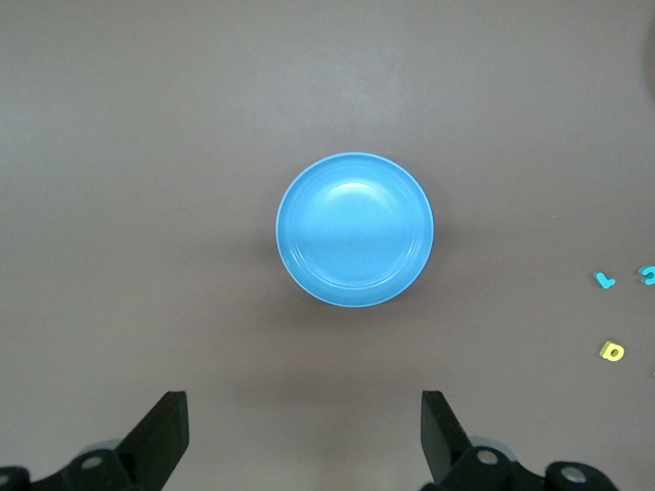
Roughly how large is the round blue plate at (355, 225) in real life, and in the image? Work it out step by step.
True span ~ 19.6 cm
Opposite edges: (276, 229), (433, 229)
Span in pixels = 433 - 276 = 157 px
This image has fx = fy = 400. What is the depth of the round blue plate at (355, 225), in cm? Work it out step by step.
Depth = focal length * true span / span in pixels = 400 * 19.6 / 157 = 49.9 cm
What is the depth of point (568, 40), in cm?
45.9
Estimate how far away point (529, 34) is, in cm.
45.9
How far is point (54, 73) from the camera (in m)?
0.490
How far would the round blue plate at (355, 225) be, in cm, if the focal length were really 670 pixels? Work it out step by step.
Depth = focal length * true span / span in pixels = 670 * 19.6 / 157 = 83.6 cm
